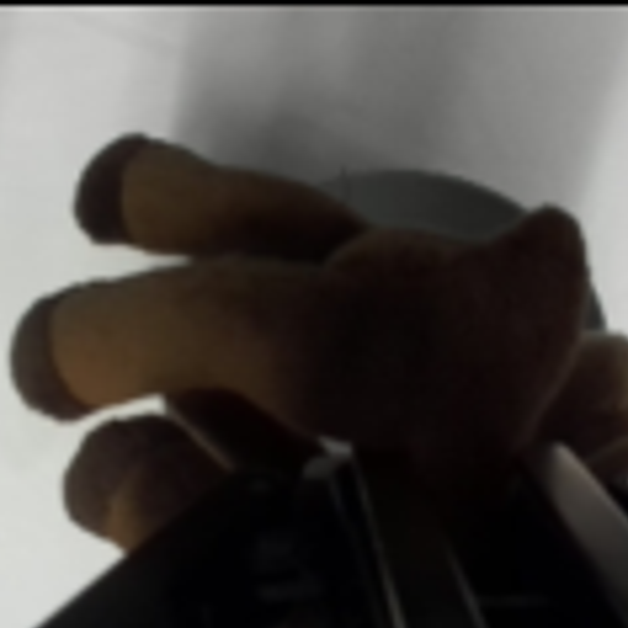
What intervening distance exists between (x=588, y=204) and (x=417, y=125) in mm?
87

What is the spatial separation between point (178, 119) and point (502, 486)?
8.76 inches

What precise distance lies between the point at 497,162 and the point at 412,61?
0.058 metres

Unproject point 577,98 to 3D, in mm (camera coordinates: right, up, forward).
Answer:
(115, 94, 293)

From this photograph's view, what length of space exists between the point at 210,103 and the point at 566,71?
6.09 inches

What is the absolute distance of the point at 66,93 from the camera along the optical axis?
0.890ft

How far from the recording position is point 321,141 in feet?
0.936

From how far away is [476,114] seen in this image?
0.290m

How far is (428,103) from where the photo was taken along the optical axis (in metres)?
0.287

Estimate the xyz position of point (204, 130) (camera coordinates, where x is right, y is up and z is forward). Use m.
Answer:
(-0.047, 0.079, 0.280)

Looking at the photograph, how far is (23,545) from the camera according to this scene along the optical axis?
0.309 metres

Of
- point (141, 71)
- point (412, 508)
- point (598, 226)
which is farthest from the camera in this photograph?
point (598, 226)

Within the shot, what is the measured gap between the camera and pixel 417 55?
282 mm

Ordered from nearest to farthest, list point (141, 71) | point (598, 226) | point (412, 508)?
point (412, 508) → point (141, 71) → point (598, 226)

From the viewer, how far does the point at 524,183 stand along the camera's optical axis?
11.72 inches

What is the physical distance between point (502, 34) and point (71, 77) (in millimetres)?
183

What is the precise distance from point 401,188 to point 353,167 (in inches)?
2.94

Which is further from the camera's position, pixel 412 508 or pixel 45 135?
pixel 45 135

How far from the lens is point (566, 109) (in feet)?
0.962

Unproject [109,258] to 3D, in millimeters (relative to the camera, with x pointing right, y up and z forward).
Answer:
(-92, 25, 286)

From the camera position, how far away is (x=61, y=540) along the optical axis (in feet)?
1.017

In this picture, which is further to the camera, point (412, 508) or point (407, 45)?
point (407, 45)

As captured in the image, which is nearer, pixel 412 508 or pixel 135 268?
pixel 412 508
